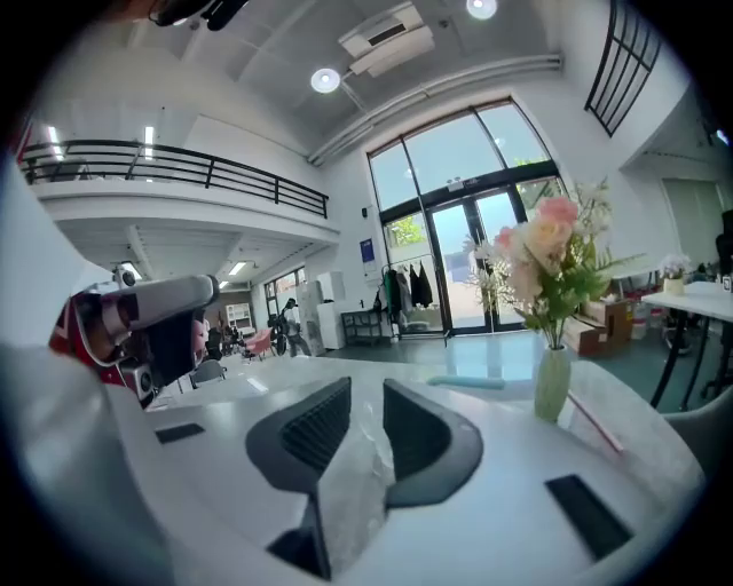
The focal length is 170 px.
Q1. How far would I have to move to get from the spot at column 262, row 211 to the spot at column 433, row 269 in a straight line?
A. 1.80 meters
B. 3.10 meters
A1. B.

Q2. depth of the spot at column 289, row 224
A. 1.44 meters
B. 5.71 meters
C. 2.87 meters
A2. C.

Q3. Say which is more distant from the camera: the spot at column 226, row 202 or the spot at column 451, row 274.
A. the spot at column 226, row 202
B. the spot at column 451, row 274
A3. B.

